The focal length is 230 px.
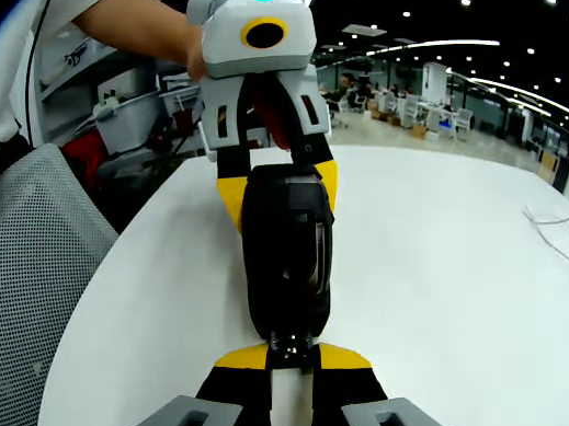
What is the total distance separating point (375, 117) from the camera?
4.483m

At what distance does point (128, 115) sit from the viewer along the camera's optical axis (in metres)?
0.902

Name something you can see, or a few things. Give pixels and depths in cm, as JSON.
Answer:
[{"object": "case", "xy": [287, 245], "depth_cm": 10.9}]

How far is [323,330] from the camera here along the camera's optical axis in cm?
13.1

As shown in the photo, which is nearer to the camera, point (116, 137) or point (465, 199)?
point (465, 199)

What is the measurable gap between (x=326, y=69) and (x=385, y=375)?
235.96 inches

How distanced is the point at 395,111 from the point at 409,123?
58.3 centimetres

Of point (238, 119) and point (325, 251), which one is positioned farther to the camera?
point (238, 119)

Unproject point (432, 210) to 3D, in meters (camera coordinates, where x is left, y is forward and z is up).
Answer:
(-0.177, 0.238, 0.005)

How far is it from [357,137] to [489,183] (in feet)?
10.095

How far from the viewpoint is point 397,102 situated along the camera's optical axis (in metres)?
3.844

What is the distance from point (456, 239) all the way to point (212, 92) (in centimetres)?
26.0

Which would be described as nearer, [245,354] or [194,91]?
[245,354]

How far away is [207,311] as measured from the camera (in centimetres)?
15.3

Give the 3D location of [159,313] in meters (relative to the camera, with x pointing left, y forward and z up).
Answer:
(0.098, 0.148, -0.076)

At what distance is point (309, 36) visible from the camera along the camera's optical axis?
11.8 centimetres

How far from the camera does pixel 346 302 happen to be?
0.480 feet

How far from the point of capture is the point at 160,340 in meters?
0.129
